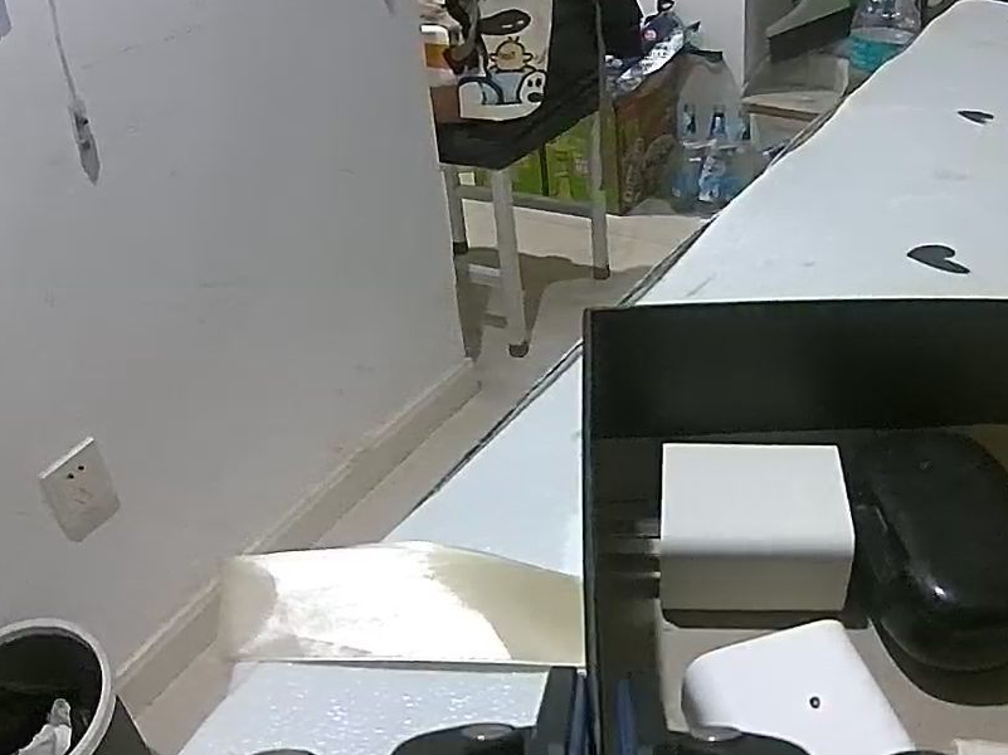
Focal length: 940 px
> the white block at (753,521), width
Just about 4.9 centimeters.
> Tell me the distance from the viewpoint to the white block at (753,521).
Roughly 23.9 centimeters.
